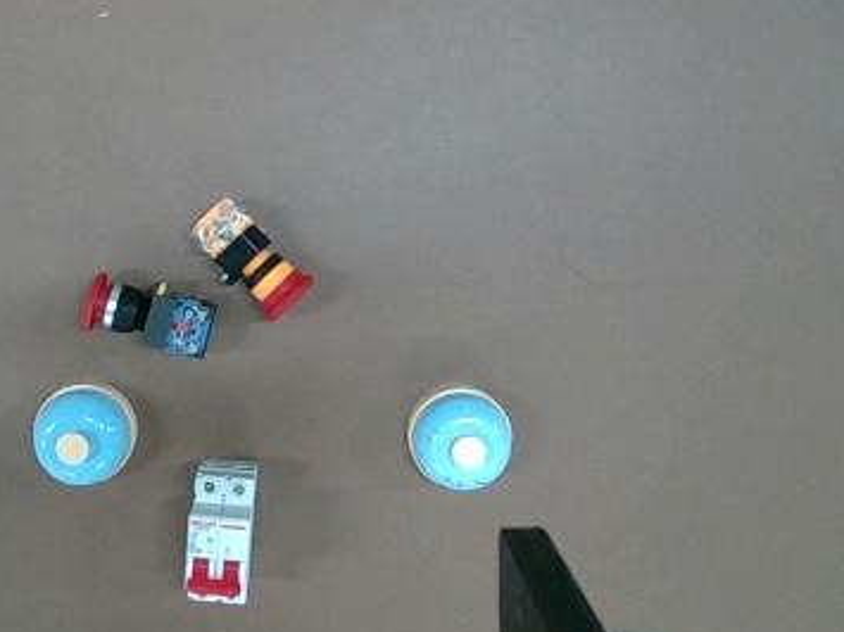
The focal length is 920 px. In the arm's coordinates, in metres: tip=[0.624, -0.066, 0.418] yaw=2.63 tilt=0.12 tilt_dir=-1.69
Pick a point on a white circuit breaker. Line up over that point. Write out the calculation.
White circuit breaker: at (217, 576)
Spot straight below the gripper: (295, 300)
Gap right in the picture ≈ -0.045 m
Gap up in the picture ≈ -0.151 m
Picture right, in the arm's axes = (cos(yaw), sin(yaw)) = (cos(2.63), sin(2.63)) = (-0.872, 0.490)
Picture up, in the arm's axes = (-sin(yaw), cos(yaw)) = (-0.490, -0.872)
Move = gap right × picture right + gap up × picture up = -0.045 × (-0.872, 0.490) + (-0.151) × (-0.490, -0.872) = (0.113, 0.110) m
New position = tip + move = (0.624, -0.066) + (0.113, 0.110) = (0.737, 0.044) m
Length of the move = √(0.113² + 0.110²) = 0.158 m
Lined up before the move (within 0.02 m)? 0.158 ≥ 0.02, so no
